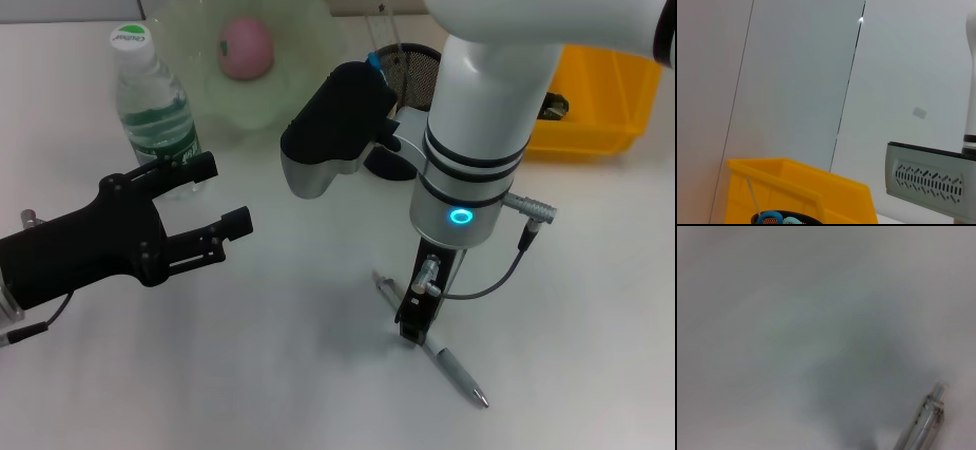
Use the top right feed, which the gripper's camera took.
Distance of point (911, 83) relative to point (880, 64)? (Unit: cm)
9.5 cm
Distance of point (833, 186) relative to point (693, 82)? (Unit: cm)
27.9 cm
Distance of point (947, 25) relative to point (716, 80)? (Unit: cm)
57.2 cm
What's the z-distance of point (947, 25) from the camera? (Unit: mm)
854 mm
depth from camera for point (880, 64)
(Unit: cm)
91.6 cm
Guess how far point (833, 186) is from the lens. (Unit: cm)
60.9 cm
